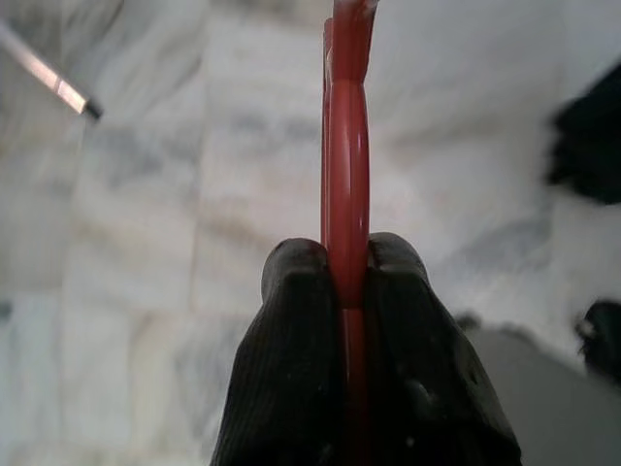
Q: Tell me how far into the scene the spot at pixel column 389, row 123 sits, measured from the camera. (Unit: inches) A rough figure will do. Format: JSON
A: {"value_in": 27}
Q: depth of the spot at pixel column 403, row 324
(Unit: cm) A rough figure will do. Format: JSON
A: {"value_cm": 6}
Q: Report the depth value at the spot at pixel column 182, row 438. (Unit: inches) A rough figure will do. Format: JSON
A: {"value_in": 27}
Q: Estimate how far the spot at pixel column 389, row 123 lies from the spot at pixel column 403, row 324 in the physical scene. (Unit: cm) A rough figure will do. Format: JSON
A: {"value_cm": 66}
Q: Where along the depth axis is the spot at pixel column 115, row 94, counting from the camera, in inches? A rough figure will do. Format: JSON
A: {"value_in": 31}
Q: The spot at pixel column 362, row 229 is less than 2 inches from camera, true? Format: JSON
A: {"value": false}
